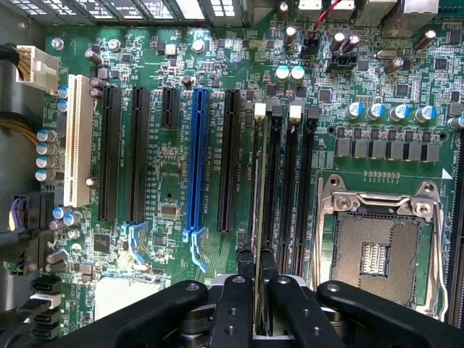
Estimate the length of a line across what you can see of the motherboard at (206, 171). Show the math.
Actual size ≈ 26.9 cm
Edges: (38, 178), (456, 162)
Size in pixels = √((456 - 38)² + (178 - 162)²) = 418 px
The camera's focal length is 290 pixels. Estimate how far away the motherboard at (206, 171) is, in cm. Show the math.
Depth = focal length · actual size / size in pixels = 290 · 26.9 / 418 = 18.7 cm
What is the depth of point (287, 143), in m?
0.18
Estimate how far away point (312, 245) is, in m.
0.18
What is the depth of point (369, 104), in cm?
17.5
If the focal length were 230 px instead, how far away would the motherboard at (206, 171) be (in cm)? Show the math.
Depth = focal length · actual size / size in pixels = 230 · 26.9 / 418 = 14.8 cm
